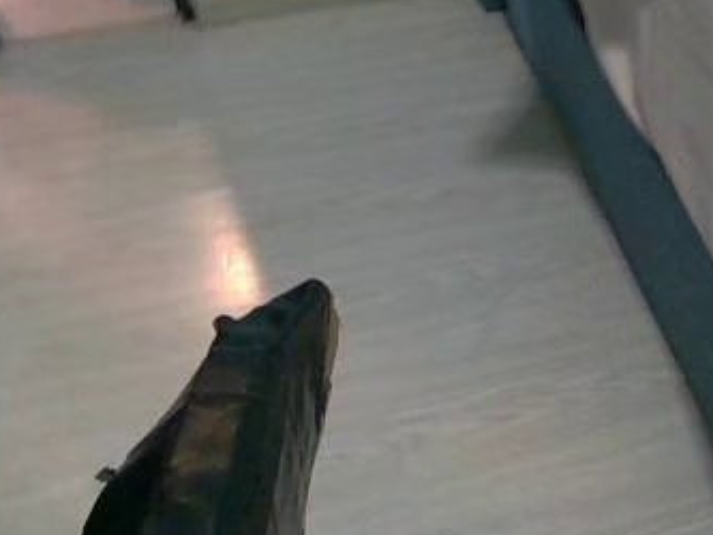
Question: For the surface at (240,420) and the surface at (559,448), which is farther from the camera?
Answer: The surface at (559,448)

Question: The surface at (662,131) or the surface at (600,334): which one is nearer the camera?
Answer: The surface at (662,131)

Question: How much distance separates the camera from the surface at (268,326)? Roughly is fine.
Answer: 92 millimetres

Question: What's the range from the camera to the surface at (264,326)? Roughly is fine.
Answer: 92 millimetres

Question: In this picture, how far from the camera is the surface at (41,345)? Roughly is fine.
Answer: 994 millimetres

